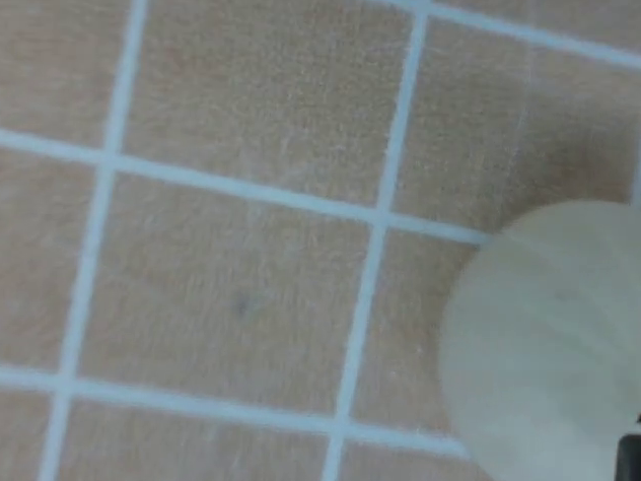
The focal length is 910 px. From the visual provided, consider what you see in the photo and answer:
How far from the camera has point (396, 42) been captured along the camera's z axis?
0.167 metres

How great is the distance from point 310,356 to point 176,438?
0.027 m

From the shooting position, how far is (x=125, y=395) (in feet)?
0.549

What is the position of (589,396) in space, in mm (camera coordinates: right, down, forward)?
(42, 25, 140)

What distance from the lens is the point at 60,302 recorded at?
0.167 m

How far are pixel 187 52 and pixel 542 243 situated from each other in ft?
0.230

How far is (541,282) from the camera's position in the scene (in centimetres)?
14.6

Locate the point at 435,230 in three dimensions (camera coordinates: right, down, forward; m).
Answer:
(0.021, -0.002, 0.168)

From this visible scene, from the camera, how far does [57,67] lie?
166 millimetres

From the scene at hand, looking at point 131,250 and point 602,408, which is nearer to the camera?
point 602,408

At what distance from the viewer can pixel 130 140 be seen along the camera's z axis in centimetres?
16.7

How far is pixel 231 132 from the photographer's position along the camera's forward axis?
0.548 feet

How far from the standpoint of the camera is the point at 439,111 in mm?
168

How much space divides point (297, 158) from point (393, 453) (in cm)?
5.7

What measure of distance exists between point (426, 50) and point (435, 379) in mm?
61

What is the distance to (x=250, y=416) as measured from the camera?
0.168m

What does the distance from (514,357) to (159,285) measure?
6.4 centimetres

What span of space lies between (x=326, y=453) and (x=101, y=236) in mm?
55

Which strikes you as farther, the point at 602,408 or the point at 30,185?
the point at 30,185

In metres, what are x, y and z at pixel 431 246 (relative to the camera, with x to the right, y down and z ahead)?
(0.020, 0.001, 0.168)
